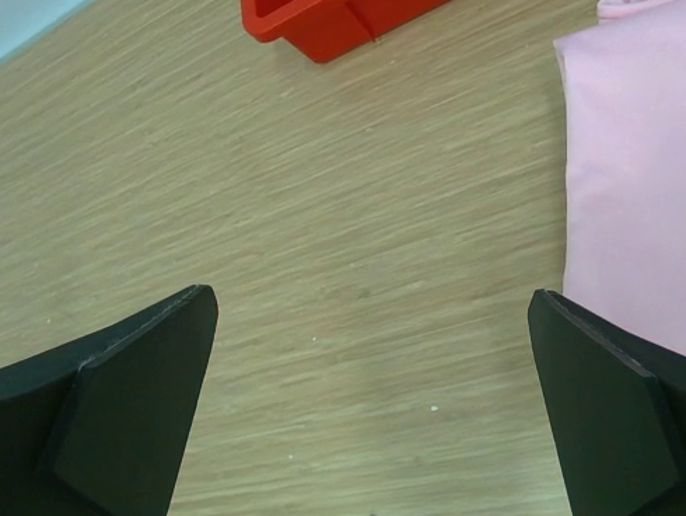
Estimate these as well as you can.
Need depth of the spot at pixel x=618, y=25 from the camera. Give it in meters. Around 0.258 m
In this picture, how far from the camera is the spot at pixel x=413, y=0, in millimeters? Around 394 mm
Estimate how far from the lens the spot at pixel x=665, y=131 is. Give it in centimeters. Around 23.9 cm
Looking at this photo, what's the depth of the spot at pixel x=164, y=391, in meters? Around 0.121 m
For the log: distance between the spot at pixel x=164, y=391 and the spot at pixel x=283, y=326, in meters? Around 0.296 m
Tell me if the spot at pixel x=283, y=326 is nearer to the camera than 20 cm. No
